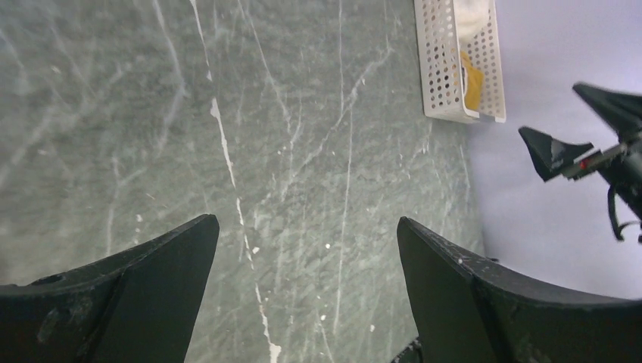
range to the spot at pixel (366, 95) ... 52.4 centimeters
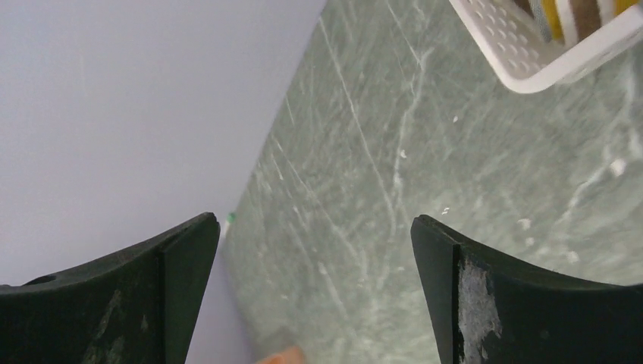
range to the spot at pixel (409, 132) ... 37.3 centimeters
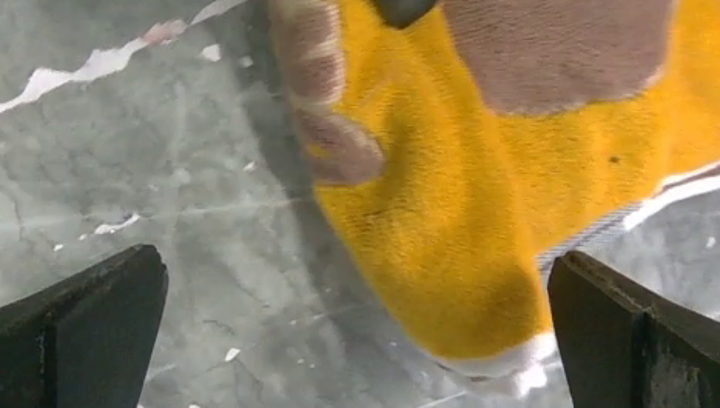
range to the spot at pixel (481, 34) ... 17.4 centimeters
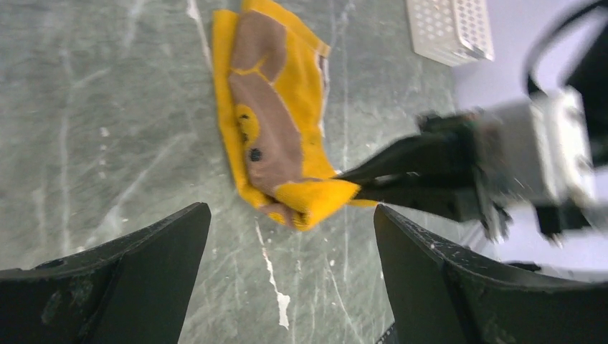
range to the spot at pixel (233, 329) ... 26.9 centimeters
